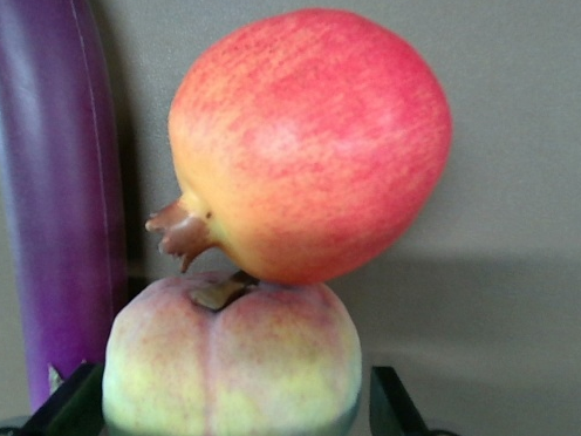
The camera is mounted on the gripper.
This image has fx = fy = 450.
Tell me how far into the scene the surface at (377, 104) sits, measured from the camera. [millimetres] It's roughly 98mm from the lens.
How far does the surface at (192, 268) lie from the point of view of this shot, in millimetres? Around 164mm.
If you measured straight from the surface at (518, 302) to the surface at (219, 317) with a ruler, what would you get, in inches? I'd say 4.6in.
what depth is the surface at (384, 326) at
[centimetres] About 17.6cm.
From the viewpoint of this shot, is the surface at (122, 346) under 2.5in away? No.
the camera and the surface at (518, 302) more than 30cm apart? No.
